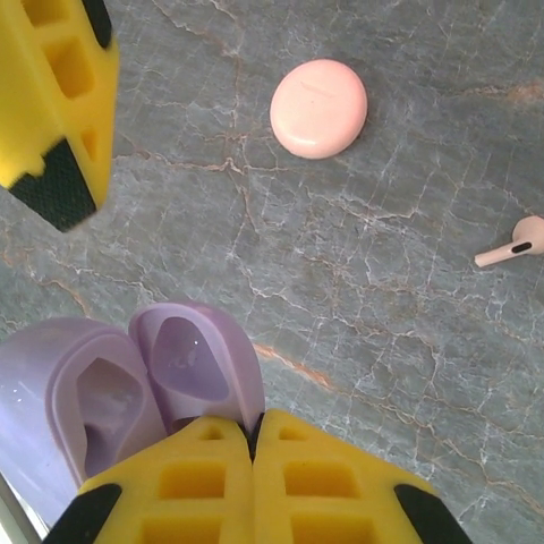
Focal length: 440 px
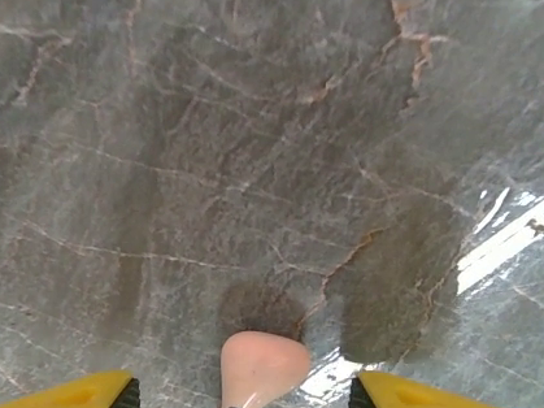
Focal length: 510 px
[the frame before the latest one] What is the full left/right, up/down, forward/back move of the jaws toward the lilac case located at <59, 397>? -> Looks like 30 mm left, 26 mm up and 17 mm back.
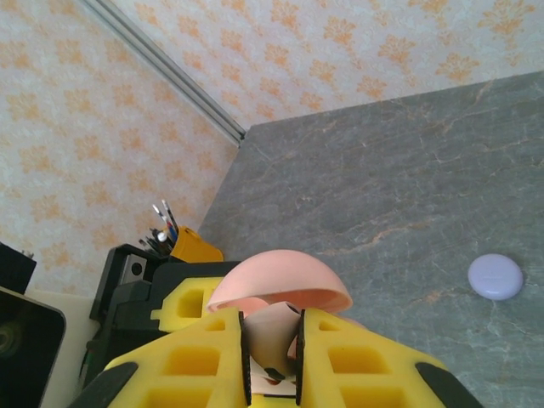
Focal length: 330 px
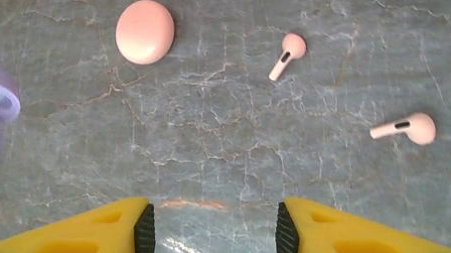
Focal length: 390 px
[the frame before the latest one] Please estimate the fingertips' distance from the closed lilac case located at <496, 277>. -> Around 344 mm, I'd say.
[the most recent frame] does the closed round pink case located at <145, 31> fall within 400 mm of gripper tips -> yes
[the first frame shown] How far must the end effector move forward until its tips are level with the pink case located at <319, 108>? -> 161 mm in the pointing direction.
